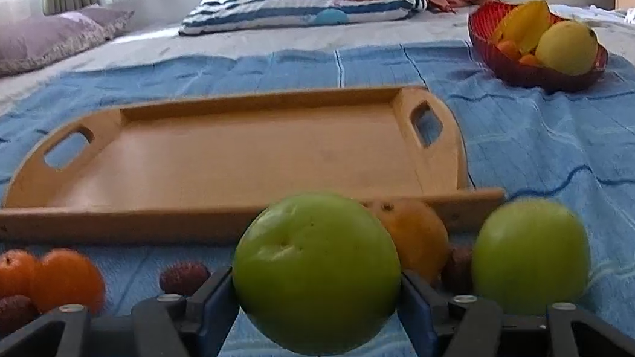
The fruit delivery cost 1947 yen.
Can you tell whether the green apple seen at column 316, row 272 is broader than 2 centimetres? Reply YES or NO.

YES

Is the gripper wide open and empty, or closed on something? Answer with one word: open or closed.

Closed

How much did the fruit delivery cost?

1947 yen

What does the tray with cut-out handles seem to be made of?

The tray seems to be made of wood.

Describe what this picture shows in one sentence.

Several fruits, a tray with handles and a red bowl of fruit are on a blue cloth, with cushions in the background.

